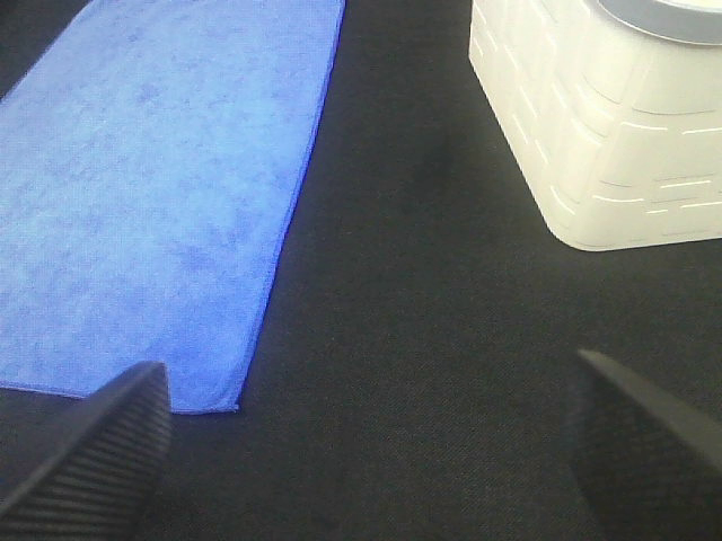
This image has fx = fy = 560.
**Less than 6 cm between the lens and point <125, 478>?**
no

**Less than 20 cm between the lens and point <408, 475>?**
no

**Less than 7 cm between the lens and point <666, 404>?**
no

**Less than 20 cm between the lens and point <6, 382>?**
no

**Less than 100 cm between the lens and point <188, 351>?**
yes

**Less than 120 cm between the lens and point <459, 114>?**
yes

